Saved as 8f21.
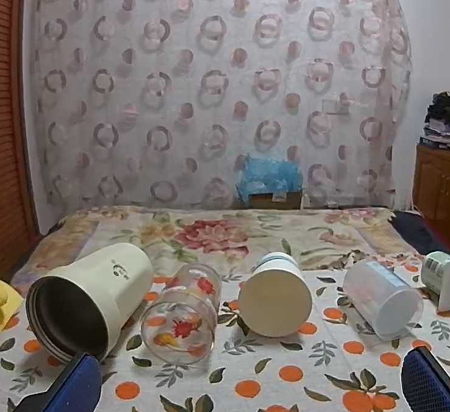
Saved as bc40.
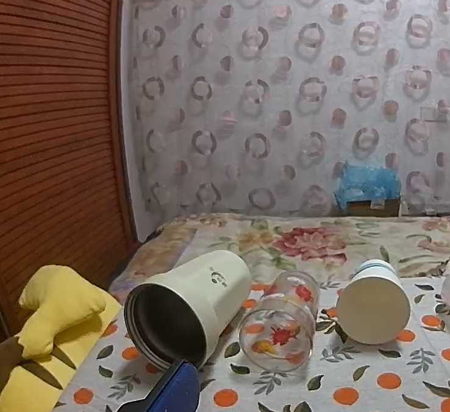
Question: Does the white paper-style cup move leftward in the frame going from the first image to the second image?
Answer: no

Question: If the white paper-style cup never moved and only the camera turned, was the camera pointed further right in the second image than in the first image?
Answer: no

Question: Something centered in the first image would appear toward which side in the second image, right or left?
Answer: right

